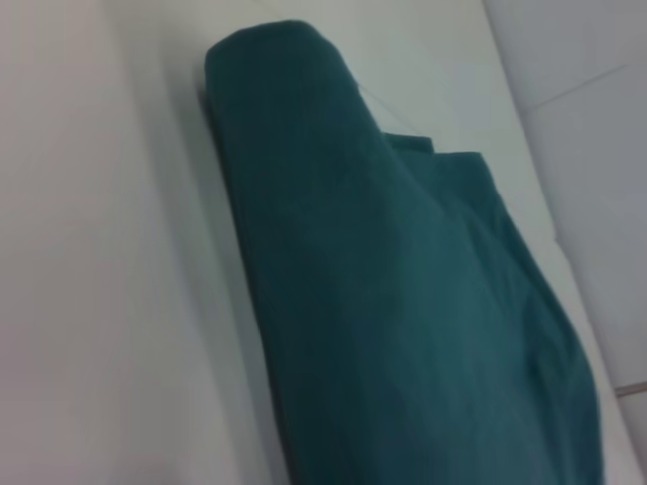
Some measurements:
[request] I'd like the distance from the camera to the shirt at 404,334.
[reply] 22 cm
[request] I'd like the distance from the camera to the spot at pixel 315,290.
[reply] 22 cm
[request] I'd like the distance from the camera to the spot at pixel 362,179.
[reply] 23 cm
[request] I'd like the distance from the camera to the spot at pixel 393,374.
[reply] 21 cm
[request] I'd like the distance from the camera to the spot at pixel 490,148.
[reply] 64 cm
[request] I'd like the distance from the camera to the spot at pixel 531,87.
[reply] 83 cm
